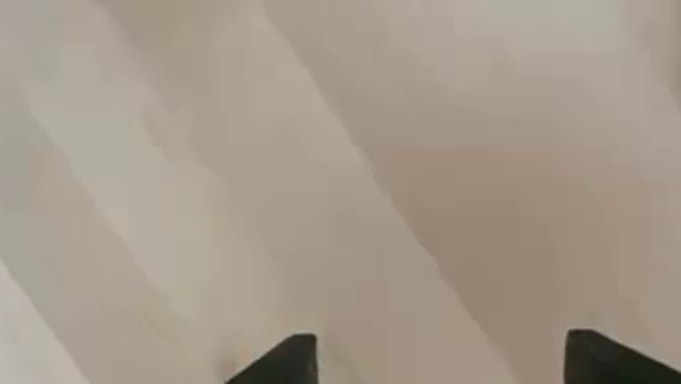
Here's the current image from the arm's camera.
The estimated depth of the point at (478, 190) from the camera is 0.222 meters.
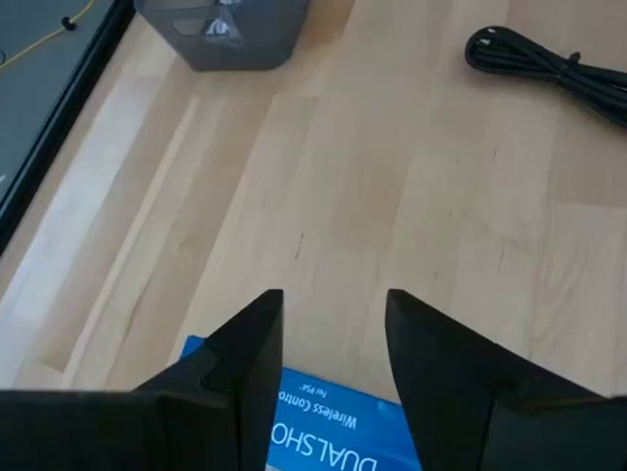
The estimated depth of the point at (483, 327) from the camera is 0.273 meters.
